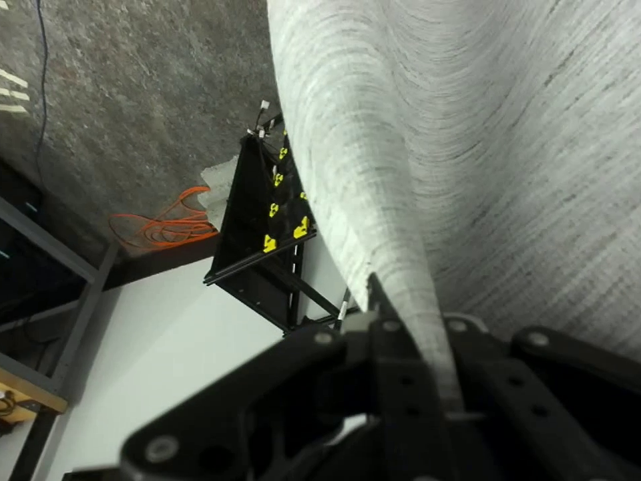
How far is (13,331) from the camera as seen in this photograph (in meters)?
2.525

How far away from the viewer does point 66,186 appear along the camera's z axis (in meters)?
2.233

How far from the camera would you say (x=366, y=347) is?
12.6 centimetres

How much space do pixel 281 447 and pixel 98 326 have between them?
259.8cm

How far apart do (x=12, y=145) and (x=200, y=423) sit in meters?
2.389

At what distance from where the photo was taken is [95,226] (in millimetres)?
2447

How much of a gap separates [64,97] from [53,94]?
42mm

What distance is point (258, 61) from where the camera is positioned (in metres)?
1.646

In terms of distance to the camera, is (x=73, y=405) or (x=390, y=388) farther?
(x=73, y=405)

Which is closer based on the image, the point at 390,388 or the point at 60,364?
the point at 390,388

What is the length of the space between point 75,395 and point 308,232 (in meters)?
1.603

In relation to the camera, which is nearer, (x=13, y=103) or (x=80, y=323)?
(x=13, y=103)

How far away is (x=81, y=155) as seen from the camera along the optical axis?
6.806 feet

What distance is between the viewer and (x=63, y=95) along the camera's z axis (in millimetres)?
1831

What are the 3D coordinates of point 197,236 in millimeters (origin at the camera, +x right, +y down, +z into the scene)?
(-619, -18, 2452)

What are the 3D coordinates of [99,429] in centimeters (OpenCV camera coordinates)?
(-91.2, 78.1, 198.6)

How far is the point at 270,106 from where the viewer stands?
1757 mm
